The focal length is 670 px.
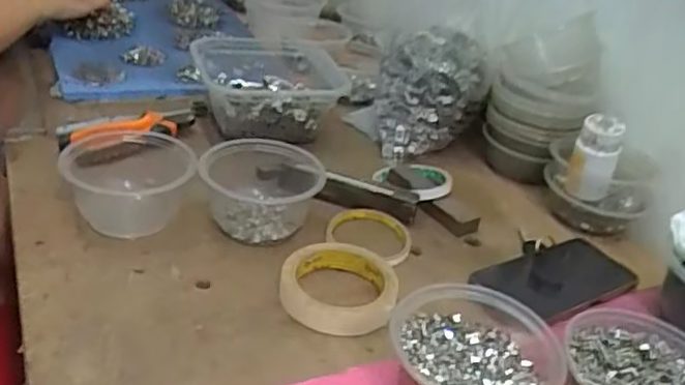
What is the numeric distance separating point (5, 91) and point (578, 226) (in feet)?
2.28

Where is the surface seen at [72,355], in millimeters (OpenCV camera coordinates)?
(-191, 115, 471)

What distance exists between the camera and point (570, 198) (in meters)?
0.70

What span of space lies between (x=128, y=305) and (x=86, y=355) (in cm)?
5.9

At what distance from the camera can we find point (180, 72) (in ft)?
2.91

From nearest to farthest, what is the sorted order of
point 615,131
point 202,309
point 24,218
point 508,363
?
point 508,363 < point 202,309 < point 24,218 < point 615,131

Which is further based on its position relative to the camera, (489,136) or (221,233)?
(489,136)

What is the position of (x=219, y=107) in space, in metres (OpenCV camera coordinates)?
(-0.140, -0.097, 0.760)

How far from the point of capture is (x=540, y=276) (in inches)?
29.49

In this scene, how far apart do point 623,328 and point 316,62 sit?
55.7 centimetres

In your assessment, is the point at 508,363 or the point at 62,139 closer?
the point at 508,363

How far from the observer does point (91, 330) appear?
498 mm

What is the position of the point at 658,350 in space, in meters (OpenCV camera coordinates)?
(0.230, 0.115, 0.484)

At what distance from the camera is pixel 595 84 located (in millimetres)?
741

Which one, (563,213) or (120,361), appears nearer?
(120,361)

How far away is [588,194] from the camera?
69.5 cm

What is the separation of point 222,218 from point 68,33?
51.0cm

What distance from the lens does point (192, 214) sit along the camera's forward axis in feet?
2.09

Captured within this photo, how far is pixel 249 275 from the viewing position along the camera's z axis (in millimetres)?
572

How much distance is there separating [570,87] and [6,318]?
0.92 metres

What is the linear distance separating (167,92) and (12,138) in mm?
207

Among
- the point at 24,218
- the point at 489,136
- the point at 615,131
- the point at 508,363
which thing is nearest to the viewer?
the point at 508,363

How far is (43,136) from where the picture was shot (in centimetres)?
72.6
